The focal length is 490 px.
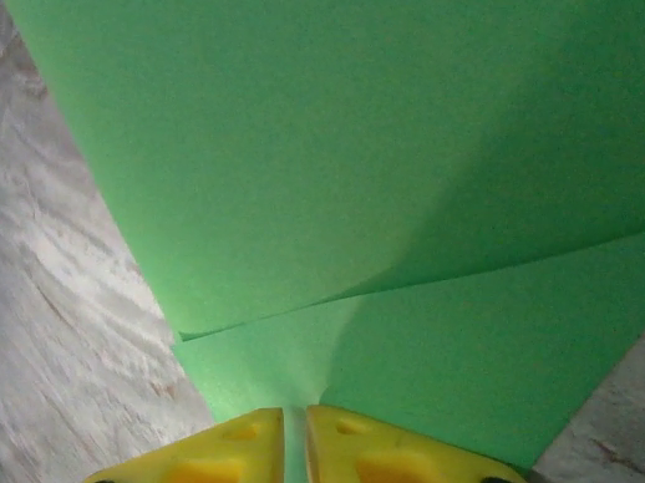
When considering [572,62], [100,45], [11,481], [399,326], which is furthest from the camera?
[11,481]

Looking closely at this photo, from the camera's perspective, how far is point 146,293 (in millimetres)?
119

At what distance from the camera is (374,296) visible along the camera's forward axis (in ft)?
0.24

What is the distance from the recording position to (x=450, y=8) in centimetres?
5.6

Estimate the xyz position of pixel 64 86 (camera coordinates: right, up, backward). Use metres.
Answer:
(-0.062, 0.037, -0.112)

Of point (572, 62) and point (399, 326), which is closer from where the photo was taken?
point (572, 62)

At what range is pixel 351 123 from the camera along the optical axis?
6.8cm

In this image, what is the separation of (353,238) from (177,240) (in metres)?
0.04

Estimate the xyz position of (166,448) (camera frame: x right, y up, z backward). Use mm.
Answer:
(-24, -32, -72)

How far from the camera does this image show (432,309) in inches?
2.69

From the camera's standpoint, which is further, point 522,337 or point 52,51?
point 52,51

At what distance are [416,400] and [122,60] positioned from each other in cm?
8.2

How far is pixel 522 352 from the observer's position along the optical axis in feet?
0.21

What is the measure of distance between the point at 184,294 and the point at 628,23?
90mm

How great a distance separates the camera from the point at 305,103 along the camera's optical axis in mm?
71

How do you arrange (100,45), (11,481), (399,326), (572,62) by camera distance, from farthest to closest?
1. (11,481)
2. (100,45)
3. (399,326)
4. (572,62)

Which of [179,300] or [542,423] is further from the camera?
[179,300]

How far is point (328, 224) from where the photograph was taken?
0.250ft

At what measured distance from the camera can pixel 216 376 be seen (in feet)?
0.35

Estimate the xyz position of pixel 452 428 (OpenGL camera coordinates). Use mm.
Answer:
(19, -28, -72)

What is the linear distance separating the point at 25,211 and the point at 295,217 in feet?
0.38

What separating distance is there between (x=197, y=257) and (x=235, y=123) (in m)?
0.03

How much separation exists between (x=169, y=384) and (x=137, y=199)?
1.98 inches
